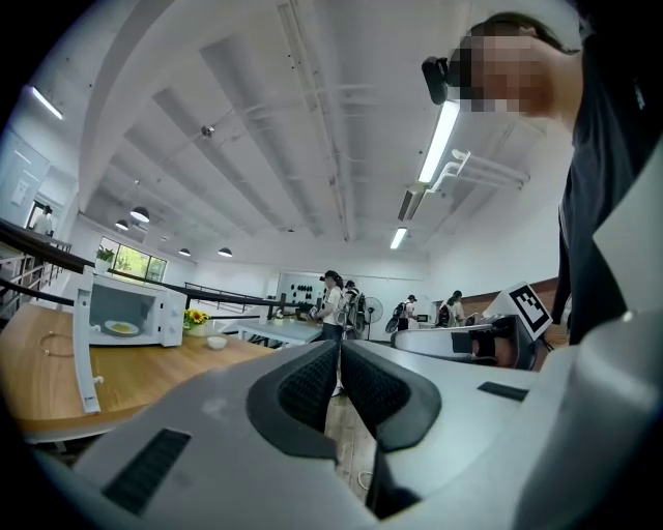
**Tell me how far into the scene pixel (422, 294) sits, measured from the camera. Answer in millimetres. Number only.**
4667

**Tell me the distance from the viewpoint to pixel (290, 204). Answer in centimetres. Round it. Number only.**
415

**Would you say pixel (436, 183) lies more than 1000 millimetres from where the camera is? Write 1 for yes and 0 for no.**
1

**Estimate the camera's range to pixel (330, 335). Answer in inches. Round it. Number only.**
72

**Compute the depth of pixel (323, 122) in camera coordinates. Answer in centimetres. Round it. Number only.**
165

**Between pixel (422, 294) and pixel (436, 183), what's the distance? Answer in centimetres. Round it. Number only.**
380

